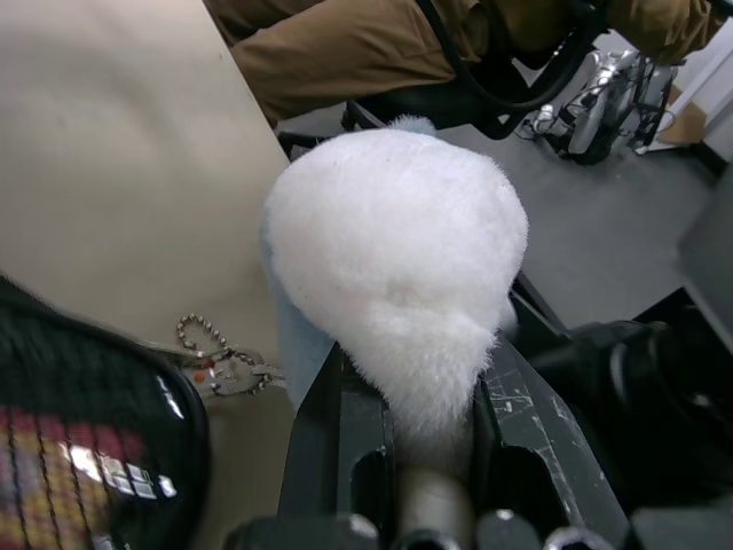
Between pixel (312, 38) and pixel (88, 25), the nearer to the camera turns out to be pixel (88, 25).
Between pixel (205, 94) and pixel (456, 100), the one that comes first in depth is pixel (205, 94).
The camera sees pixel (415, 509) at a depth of 6cm.
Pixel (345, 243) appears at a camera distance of 7cm.
